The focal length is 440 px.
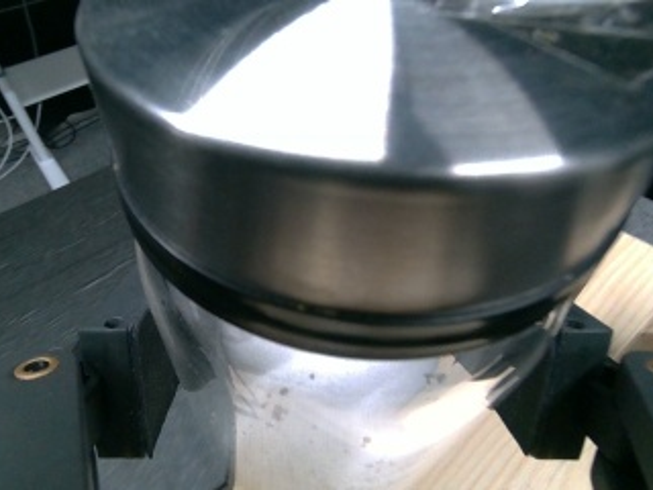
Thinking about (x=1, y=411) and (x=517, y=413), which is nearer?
(x=1, y=411)

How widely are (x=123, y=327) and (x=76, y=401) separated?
0.049 feet

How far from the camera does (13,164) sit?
1643 mm

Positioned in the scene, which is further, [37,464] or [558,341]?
[558,341]

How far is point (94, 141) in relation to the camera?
173.4cm

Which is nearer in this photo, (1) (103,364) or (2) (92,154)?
(1) (103,364)

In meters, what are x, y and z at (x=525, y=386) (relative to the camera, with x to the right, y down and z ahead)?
(0.035, 0.025, 0.083)

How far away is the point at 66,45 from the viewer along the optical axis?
159.4 cm

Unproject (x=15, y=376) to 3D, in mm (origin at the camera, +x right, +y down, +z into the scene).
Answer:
(-46, 19, 60)

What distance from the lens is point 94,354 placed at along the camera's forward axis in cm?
7.0

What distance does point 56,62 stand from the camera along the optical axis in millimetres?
1574

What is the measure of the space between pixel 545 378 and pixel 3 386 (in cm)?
8.5

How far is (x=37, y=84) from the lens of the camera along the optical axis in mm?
1527

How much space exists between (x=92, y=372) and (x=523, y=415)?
0.250ft

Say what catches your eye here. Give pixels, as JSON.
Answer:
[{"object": "jar", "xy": [362, 205]}]

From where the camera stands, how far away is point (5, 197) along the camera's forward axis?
151.4 cm

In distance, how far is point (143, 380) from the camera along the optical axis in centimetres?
7.3

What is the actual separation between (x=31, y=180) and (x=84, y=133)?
318 mm
